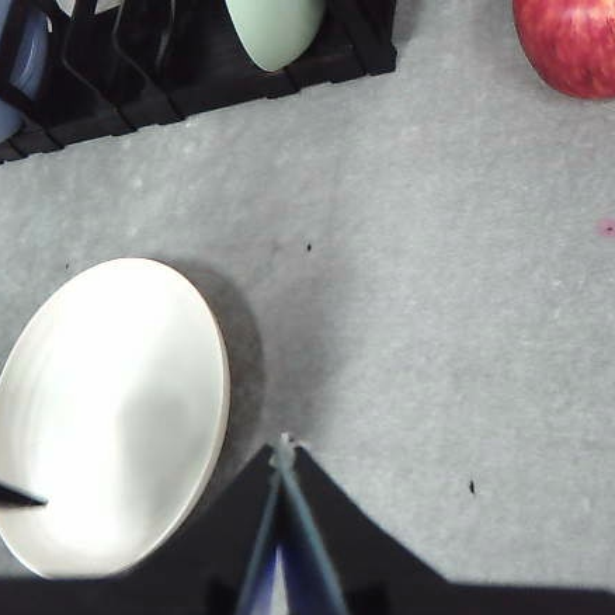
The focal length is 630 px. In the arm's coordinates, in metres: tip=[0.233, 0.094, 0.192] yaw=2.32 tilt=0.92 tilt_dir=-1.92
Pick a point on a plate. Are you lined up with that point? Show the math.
Plate: pixel (111, 407)
Spot straight below the gripper: (497, 542)
Gap right in the image ≈ -0.240 m
Gap up in the image ≈ 0.094 m
Image right, in the arm's axes = (cos(yaw), sin(yaw)) = (cos(2.32), sin(2.32)) = (-0.681, 0.732)
Image up, in the arm's axes = (-sin(yaw), cos(yaw)) = (-0.732, -0.681)
Move = gap right · image right + gap up · image up = -0.240 · (-0.681, 0.732) + 0.094 · (-0.732, -0.681) = (0.095, -0.240) m
New position = tip + move = (0.233, 0.094) + (0.095, -0.240) = (0.328, -0.146) m
Distance to move = √(0.095² + (-0.240)²) = 0.258 m
Lined up (within 0.02 m)? 0.258 ≥ 0.02, so no
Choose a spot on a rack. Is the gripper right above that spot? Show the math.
Rack: pixel (195, 72)
Spot straight below the gripper: (497, 542)
Gap right in the image ≈ -0.170 m
Gap up in the image ≈ 0.333 m
Image right, in the arm's axes = (cos(yaw), sin(yaw)) = (cos(2.32), sin(2.32)) = (-0.681, 0.732)
Image up, in the arm's axes = (-sin(yaw), cos(yaw)) = (-0.732, -0.681)
Move = gap right · image right + gap up · image up = -0.170 · (-0.681, 0.732) + 0.333 · (-0.732, -0.681) = (-0.128, -0.351) m
New position = tip + move = (0.233, 0.094) + (-0.128, -0.351) = (0.105, -0.257) m
Distance to move = √((-0.128)² + (-0.351)²) = 0.374 m
Lined up (within 0.02 m)? 0.374 ≥ 0.02, so no
